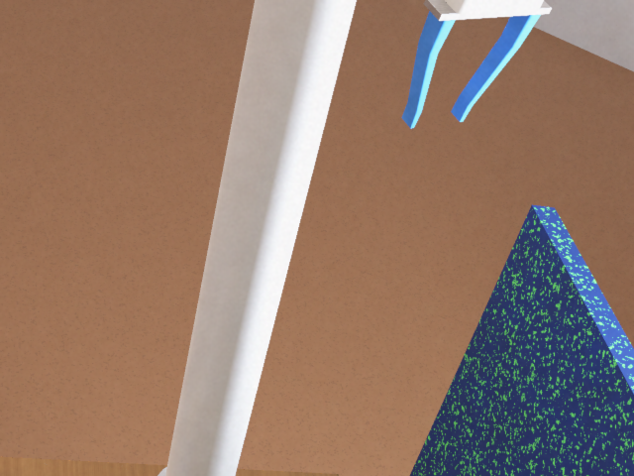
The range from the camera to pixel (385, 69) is 3.2 m.
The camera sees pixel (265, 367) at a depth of 2.1 m.
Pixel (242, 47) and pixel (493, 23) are 0.9 m apart.
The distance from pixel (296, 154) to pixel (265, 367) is 1.6 m.
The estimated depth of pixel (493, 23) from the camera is 3.7 m.
